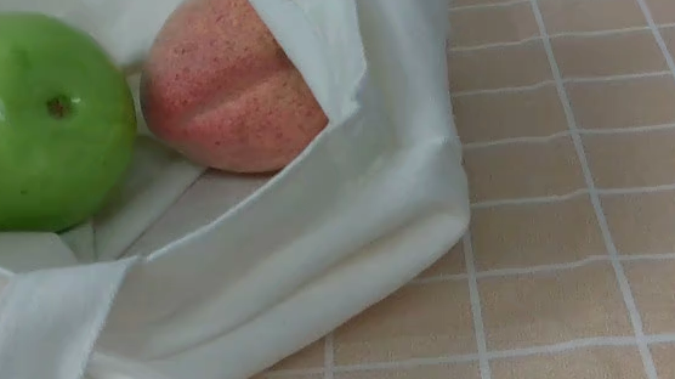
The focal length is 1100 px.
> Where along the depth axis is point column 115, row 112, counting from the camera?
Close to 0.384 meters.
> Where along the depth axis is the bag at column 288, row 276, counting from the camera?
Close to 0.310 meters.
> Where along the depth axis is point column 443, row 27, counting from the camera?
Close to 0.354 meters.
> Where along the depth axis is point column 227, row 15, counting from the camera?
Close to 0.391 meters.
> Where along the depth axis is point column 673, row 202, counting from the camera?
Close to 0.397 meters.
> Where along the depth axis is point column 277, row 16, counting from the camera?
Close to 0.374 meters.
